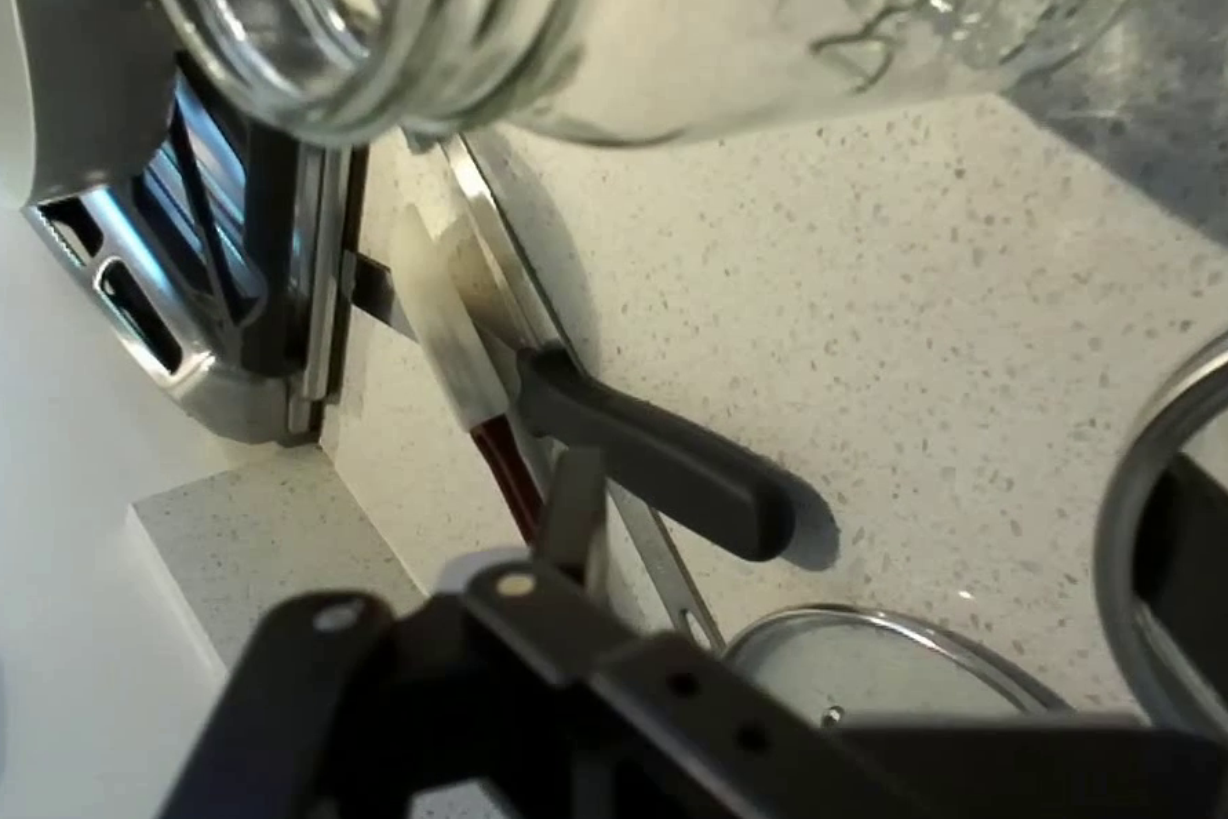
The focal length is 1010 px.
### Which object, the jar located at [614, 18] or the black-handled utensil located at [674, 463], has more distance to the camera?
The black-handled utensil is further away.

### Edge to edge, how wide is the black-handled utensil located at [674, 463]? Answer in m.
About 0.030 meters.

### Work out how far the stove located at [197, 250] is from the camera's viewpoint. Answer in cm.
Roughly 53.0 centimeters from the viewpoint.

